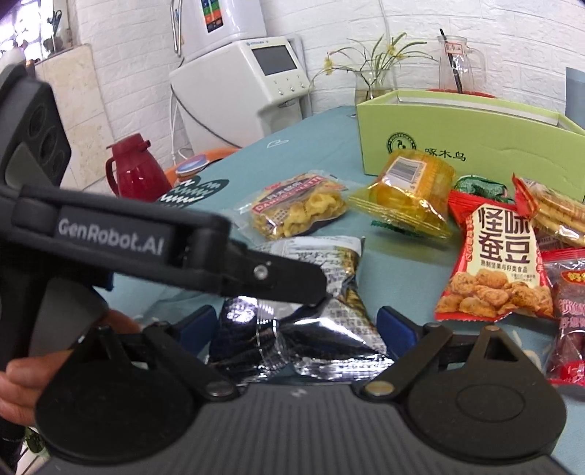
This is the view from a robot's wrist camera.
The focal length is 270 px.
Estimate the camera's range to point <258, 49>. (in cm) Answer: 63 cm
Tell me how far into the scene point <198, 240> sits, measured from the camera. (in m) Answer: 0.07 m
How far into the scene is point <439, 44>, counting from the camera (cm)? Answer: 46 cm
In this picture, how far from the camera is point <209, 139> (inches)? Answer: 35 in
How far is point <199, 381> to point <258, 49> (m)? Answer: 0.83 m
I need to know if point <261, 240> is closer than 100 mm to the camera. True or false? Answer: False
